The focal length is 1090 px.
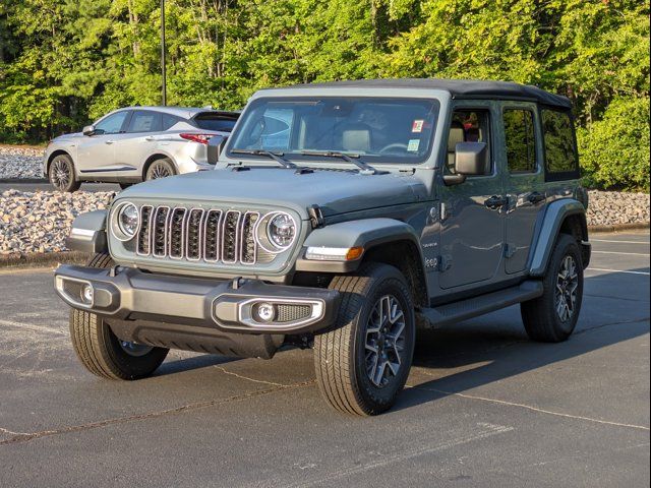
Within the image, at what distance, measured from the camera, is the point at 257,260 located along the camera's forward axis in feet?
18.7

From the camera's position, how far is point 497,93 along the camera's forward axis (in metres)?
7.64

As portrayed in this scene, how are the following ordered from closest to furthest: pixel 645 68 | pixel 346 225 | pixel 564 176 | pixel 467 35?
pixel 645 68, pixel 346 225, pixel 564 176, pixel 467 35

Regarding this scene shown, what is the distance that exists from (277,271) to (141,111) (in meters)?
15.2

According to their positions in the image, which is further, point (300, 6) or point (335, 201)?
point (300, 6)

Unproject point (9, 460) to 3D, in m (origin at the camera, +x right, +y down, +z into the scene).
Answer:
(-1.46, 1.00, 5.04)

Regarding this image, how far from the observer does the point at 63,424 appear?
18.7ft

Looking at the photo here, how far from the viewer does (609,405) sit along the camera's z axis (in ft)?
19.7

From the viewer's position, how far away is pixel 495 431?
219 inches

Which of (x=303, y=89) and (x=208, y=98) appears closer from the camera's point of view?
(x=303, y=89)

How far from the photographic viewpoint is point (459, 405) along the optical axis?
6184 millimetres

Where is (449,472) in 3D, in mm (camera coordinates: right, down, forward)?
(552, 1019, 4859)

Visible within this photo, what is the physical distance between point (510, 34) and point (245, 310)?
82.2 feet

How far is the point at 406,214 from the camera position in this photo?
6.35 m

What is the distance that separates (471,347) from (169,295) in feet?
10.5

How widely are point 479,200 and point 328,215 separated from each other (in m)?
1.73

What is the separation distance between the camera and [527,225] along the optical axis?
786 centimetres

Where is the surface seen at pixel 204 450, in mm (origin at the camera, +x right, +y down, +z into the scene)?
(-579, 994, 5230)

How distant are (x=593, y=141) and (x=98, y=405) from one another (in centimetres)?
2146

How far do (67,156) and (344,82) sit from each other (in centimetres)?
1486

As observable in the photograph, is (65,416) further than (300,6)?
No

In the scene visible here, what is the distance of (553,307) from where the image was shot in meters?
8.01

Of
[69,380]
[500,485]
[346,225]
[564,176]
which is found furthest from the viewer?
[564,176]
